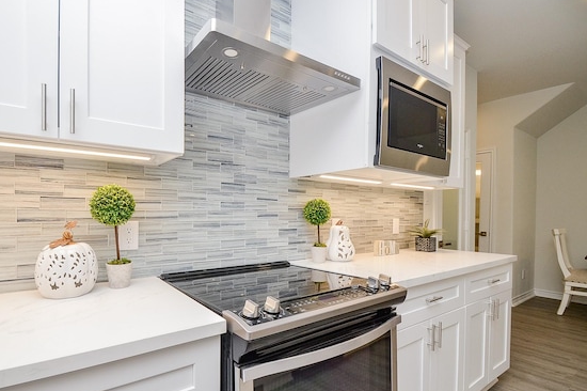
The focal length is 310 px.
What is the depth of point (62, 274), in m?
1.012
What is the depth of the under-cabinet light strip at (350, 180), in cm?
190.9
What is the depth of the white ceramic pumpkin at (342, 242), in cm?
178.8
